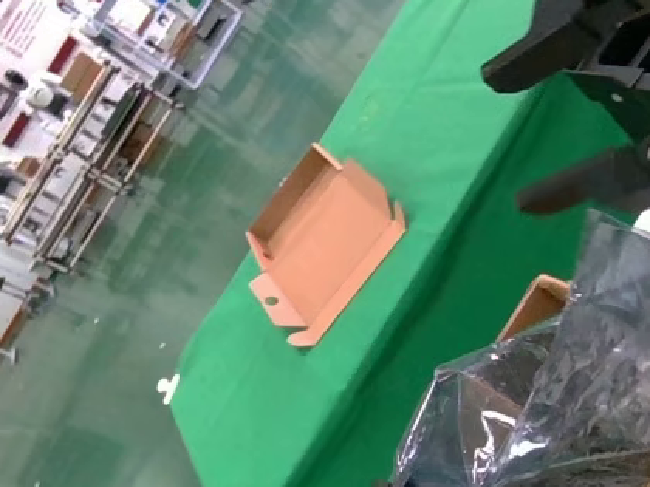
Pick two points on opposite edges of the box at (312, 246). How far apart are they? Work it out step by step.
Actual size ~ 29.5 cm
Endpoints: (265, 306), (370, 174)
Size in pixels = sqrt((370 - 265)**2 + (306 - 174)**2) = 169 px
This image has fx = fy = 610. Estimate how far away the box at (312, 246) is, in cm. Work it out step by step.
Depth = focal length * actual size / size in pixels = 610 * 29.5 / 169 = 106.5 cm
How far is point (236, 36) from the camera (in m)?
6.802
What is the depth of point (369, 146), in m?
1.173
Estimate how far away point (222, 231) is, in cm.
425.3
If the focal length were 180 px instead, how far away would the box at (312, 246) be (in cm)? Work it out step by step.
Depth = focal length * actual size / size in pixels = 180 * 29.5 / 169 = 31.4 cm
